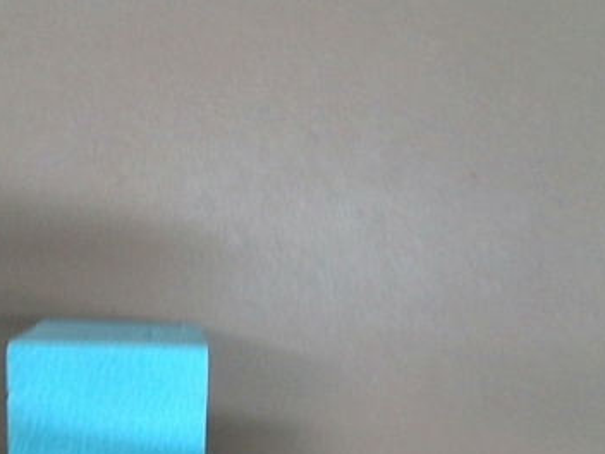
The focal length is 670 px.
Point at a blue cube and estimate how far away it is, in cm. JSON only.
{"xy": [107, 394], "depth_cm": 19.7}
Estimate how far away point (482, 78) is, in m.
0.256
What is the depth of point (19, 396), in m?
0.194
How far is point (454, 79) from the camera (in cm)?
25.5
